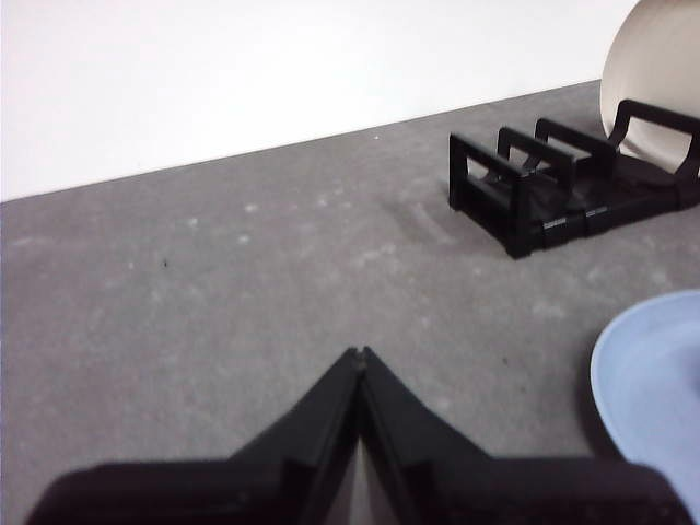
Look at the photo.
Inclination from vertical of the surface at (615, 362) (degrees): 44
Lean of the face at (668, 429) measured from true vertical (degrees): 89
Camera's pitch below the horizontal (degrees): 32
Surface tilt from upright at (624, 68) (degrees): 12
